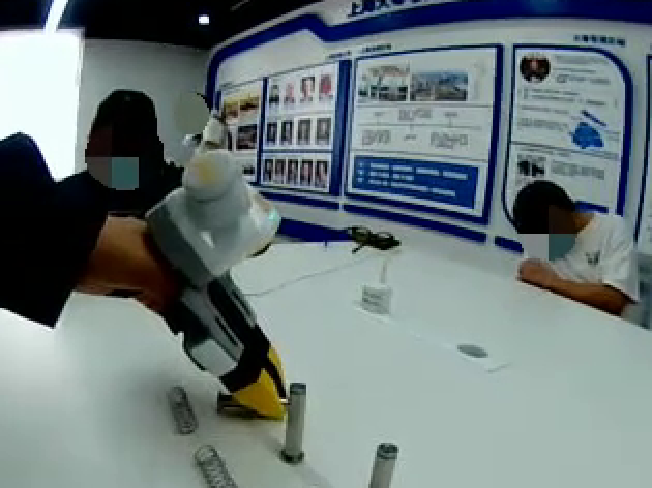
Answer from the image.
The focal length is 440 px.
Input: What distance separates the spot at (164, 478) from the spot at (528, 46) in inches?
Output: 99.2 in
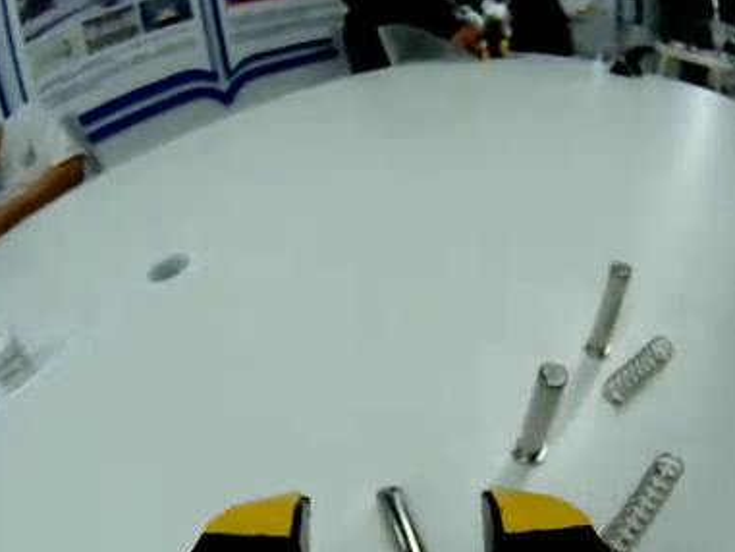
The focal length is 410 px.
Input: What distance separates the spot at (116, 192) from the spot at (440, 246) in inches?
Output: 21.9 in
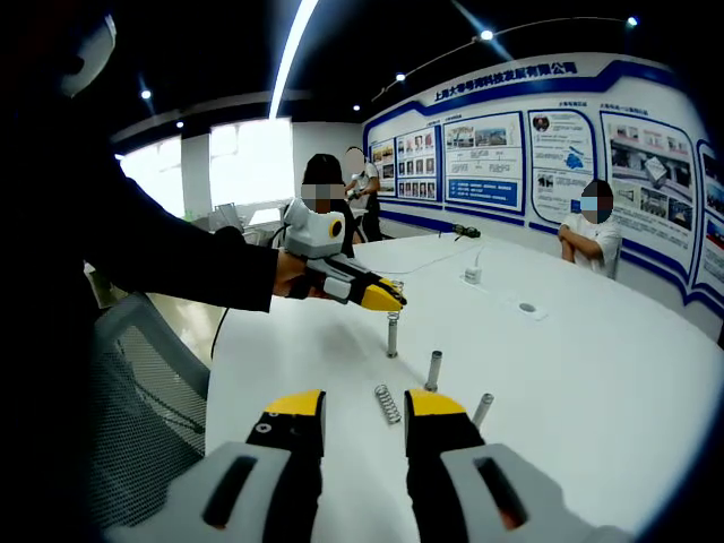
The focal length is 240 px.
Input: What distance separates the spot at (475, 420) from the spot at (519, 178) in inches?
Output: 93.5 in
